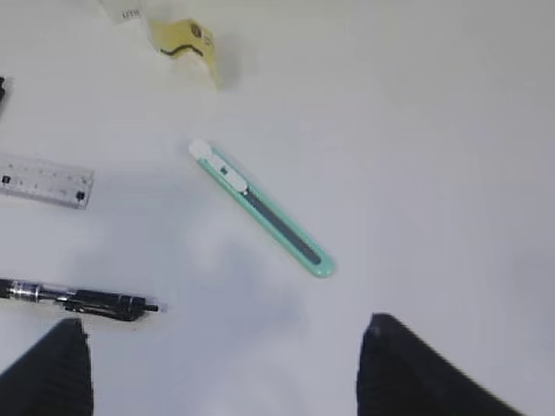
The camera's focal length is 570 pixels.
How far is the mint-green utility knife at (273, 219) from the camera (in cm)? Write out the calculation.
Actual size ≈ 12.7 cm
Opposite edges: (193, 142), (330, 274)
Apparent size = √((330 - 193)² + (274 - 142)²) = 190 px
Distance from the camera = focal length × actual size / apparent size = 570 × 12.7 / 190 = 38.1 cm
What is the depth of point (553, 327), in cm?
36.0
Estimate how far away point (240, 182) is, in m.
0.38
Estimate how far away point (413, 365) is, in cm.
9.5
